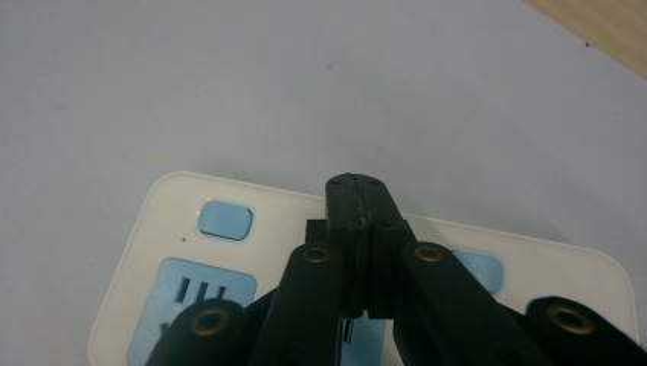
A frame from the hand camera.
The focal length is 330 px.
point x=133, y=310 z distance from camera ... 10.5 centimeters.
lens-to-point x=359, y=139 distance ... 15.3 centimeters.
distance from point x=513, y=168 to point x=373, y=93 ... 7.2 centimeters.
